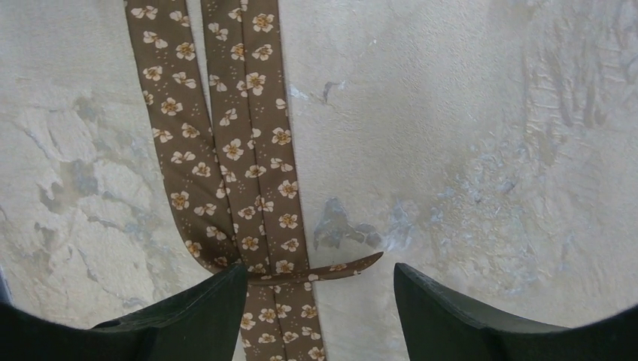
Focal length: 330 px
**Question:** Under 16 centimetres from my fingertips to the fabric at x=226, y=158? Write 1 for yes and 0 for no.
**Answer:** 1

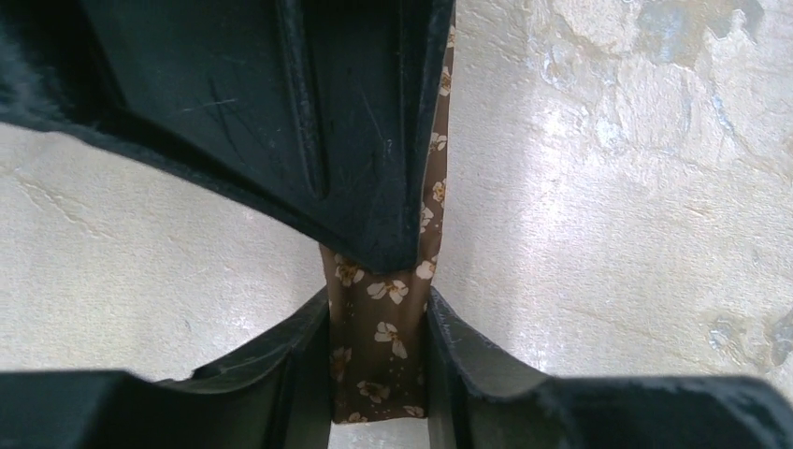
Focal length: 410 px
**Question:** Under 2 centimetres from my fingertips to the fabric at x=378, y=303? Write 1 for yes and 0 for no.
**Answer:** 0

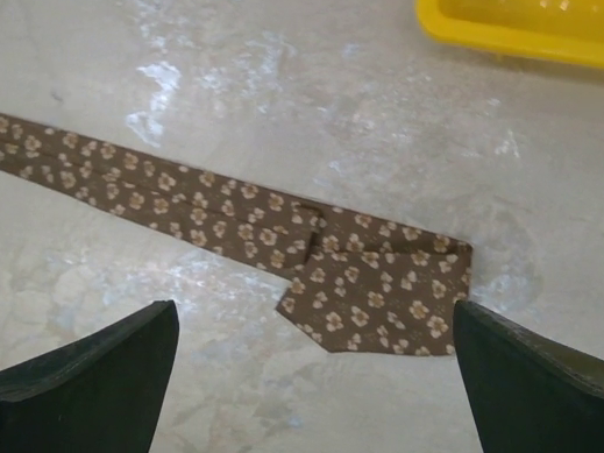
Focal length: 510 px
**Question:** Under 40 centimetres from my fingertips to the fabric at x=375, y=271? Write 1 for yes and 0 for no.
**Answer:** 1

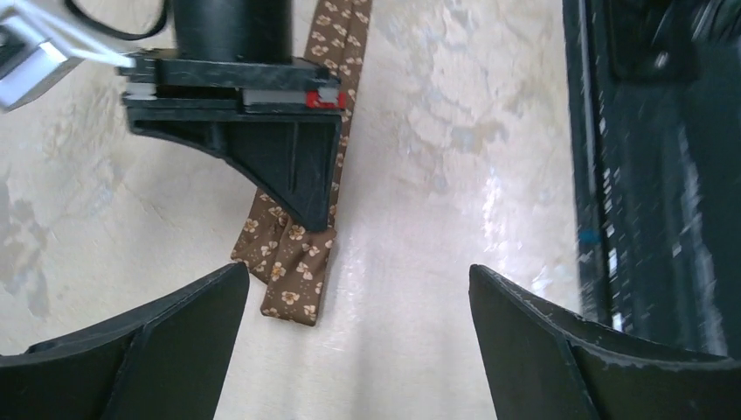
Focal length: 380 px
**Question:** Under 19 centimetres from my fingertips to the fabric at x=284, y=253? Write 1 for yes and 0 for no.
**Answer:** 1

